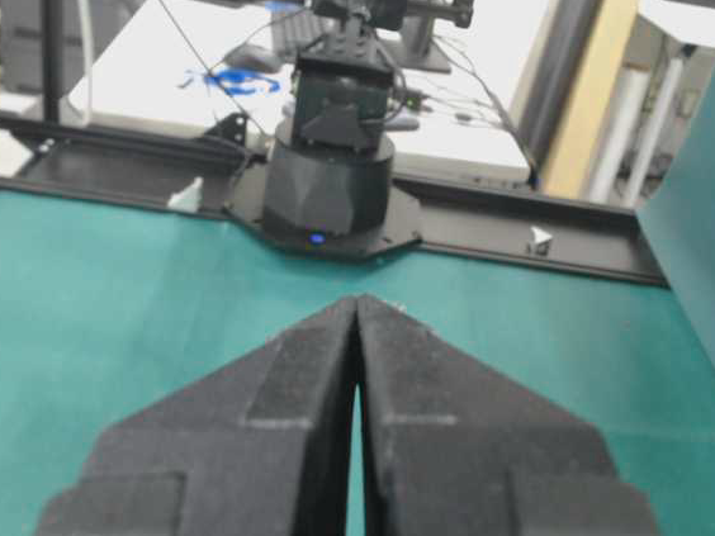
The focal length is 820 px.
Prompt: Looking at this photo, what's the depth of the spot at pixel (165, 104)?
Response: The depth is 100.1cm.

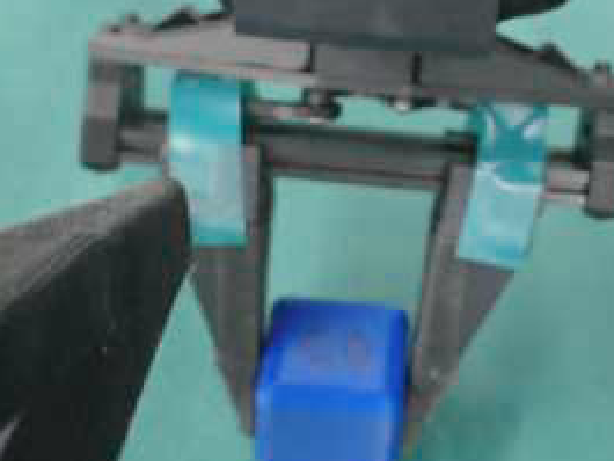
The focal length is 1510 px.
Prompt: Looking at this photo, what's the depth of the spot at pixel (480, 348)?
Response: The depth is 46.0cm.

